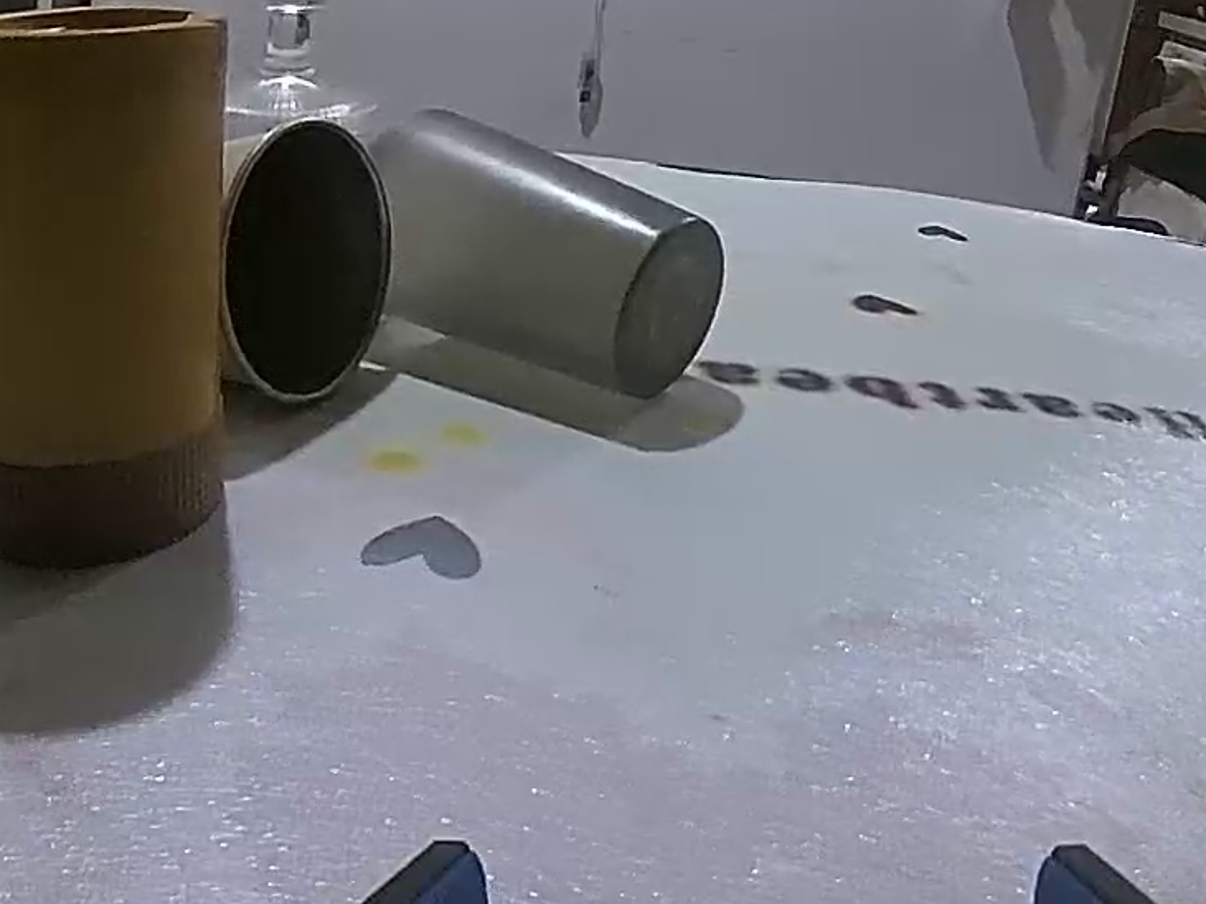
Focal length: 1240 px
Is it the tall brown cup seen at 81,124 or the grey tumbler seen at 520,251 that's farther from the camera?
grey tumbler
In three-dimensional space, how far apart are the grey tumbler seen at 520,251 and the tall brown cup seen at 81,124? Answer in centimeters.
16.5
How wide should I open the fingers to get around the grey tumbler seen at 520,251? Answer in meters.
0.066
